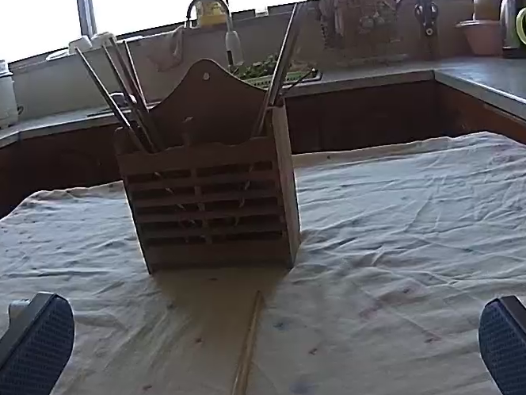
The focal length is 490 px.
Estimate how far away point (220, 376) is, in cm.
27.8
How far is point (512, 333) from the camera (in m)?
0.091
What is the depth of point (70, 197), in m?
0.747
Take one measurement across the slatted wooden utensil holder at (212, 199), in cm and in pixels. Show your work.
Actual size ≈ 19.1 cm
Edges: (194, 63), (215, 265)
Size in pixels = √((215 − 194)² + (265 − 63)²) = 203 px
